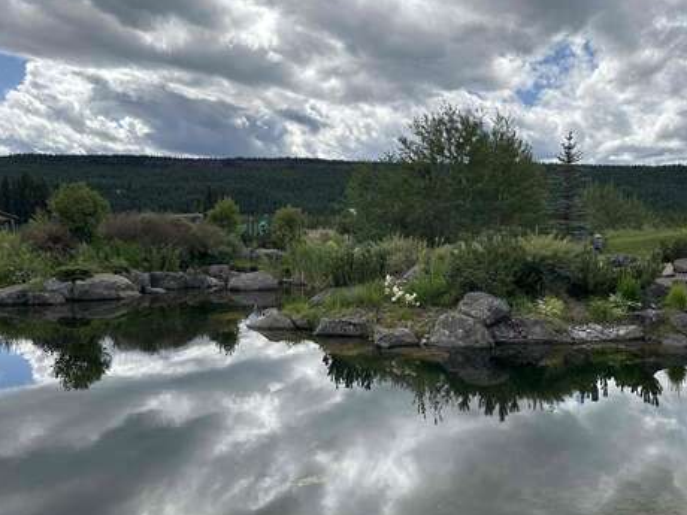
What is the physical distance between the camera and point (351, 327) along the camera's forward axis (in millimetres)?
13150

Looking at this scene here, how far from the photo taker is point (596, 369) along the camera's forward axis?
9.62 m

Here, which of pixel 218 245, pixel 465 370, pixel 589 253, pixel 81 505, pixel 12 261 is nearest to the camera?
pixel 81 505

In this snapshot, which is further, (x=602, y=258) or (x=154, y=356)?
(x=602, y=258)

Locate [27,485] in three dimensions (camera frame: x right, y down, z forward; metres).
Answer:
(-2.97, 2.15, 5.31)

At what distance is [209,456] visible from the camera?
5.98 metres

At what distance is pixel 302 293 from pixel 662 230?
46.9 meters

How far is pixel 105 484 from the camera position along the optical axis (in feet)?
17.4

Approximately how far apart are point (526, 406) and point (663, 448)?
184 cm

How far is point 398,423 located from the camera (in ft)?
22.9

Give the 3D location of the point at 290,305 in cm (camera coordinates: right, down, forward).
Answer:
(-147, 133, 1556)

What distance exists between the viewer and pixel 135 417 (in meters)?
7.29

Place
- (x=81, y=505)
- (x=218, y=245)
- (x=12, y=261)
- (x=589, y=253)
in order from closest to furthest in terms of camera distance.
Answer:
(x=81, y=505), (x=589, y=253), (x=12, y=261), (x=218, y=245)

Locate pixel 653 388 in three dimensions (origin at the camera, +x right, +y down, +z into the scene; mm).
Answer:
(4670, 1979, 8398)

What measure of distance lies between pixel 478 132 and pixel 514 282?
1242 cm

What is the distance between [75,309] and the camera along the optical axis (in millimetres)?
17894

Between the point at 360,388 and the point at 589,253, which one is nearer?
the point at 360,388

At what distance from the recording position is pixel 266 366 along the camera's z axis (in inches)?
399

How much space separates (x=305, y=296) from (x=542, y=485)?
52.4ft

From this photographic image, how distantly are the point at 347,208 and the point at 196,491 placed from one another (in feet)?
79.3

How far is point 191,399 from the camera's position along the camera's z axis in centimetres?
810

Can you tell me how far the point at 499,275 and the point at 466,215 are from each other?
34.7 feet

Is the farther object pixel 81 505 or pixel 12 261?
pixel 12 261
